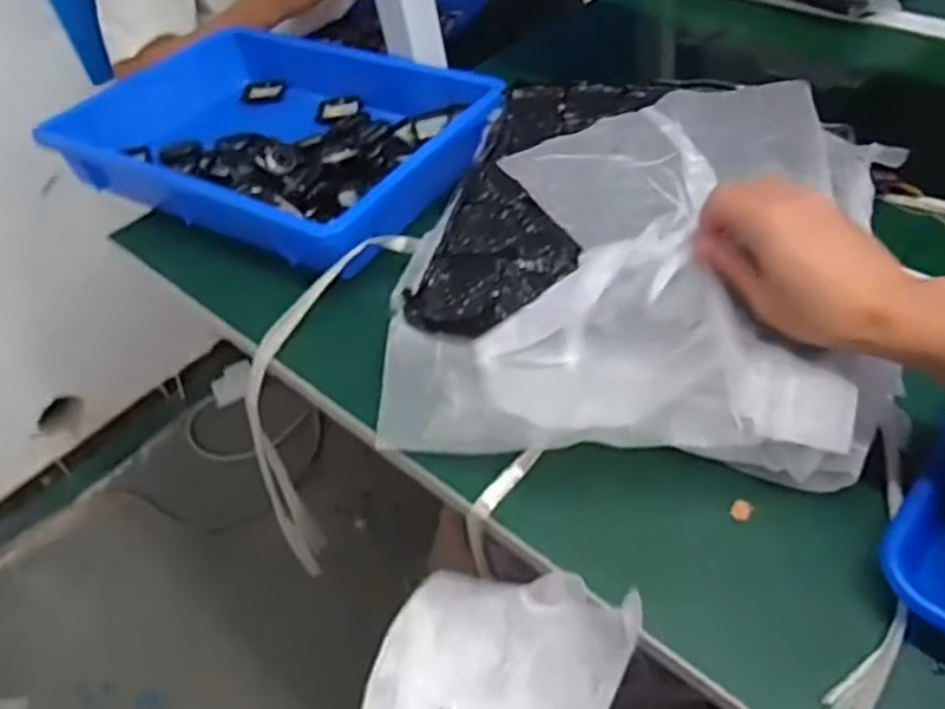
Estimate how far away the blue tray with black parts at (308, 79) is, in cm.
69.8
